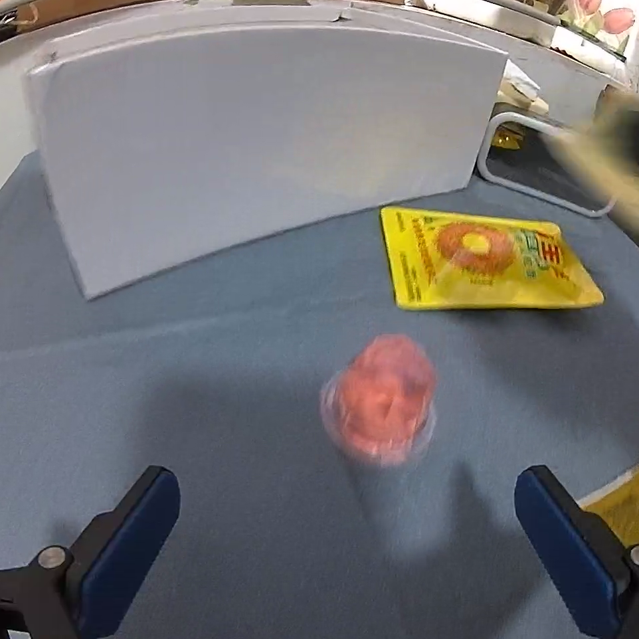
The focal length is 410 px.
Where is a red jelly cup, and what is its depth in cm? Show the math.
Location: (380, 406)
Endpoints: (347, 450), (422, 349)
Span in pixels = sqrt((422 - 347)**2 + (450 - 349)**2) = 126 px
Actual span ~ 4.7 cm
Depth = focal length * actual span / span in pixels = 410 * 4.7 / 126 = 15.3 cm
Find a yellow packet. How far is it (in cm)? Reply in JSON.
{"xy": [490, 260], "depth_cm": 21.8}
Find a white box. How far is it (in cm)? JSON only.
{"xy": [264, 150], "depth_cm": 18.2}
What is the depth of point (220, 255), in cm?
21.0
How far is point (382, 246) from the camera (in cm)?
23.4
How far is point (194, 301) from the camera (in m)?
0.186
